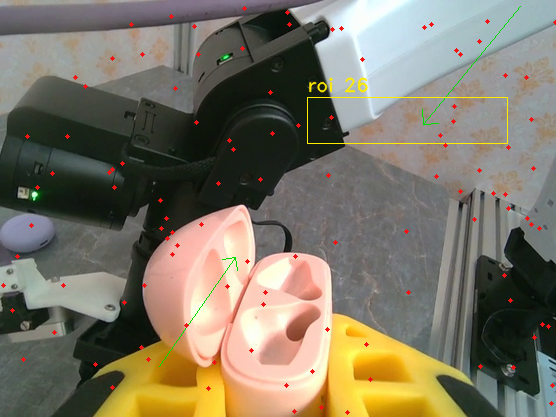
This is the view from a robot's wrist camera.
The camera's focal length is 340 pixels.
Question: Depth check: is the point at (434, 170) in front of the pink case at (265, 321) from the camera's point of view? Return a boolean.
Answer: False

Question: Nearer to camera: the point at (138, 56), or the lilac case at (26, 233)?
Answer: The closer one is the lilac case at (26, 233).

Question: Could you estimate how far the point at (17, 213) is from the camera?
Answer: The camera is 40.5 centimetres from the point at (17, 213).

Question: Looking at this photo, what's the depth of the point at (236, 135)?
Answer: 14.2 centimetres or so.

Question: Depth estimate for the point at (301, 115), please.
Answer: Roughly 15.3 centimetres.

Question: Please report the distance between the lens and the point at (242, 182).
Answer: About 16.0 centimetres from the camera.

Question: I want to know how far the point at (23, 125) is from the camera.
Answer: I'd say 14.9 centimetres.

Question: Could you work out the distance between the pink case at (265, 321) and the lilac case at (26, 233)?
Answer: Roughly 39.5 centimetres in a straight line.

